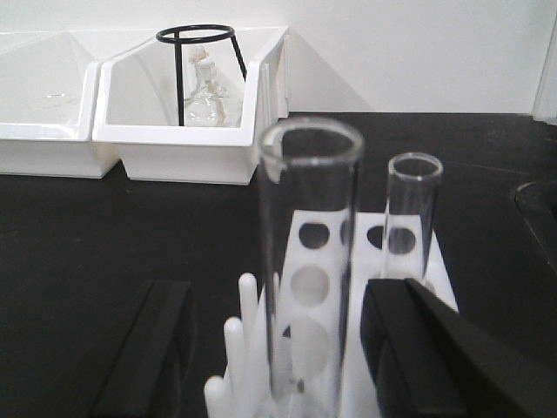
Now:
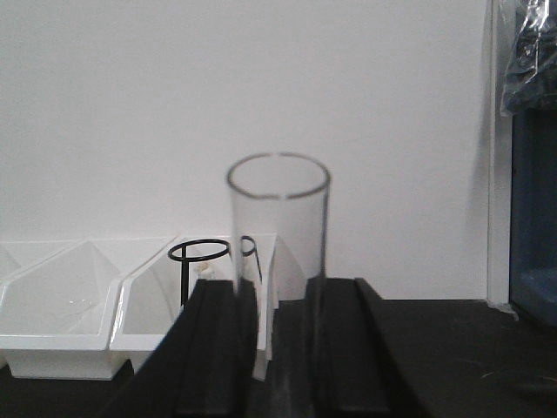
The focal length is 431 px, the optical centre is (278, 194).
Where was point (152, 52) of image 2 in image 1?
out of view
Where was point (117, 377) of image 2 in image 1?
[108, 176]
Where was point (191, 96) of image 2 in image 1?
out of view
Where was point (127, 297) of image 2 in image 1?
[108, 82]
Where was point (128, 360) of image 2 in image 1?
[119, 161]
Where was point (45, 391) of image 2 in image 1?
[27, 186]
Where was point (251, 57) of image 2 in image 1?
out of view
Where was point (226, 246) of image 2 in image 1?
[228, 31]
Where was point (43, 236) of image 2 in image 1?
[11, 24]
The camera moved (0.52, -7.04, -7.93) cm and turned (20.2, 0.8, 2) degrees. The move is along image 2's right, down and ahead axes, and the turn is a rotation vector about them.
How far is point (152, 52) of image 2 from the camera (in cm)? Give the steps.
Same point in image 1: out of view, so can't triangulate
Depth ≈ 63.8 cm
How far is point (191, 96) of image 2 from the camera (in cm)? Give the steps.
Same point in image 1: out of view, so can't triangulate
Depth ≈ 64.3 cm
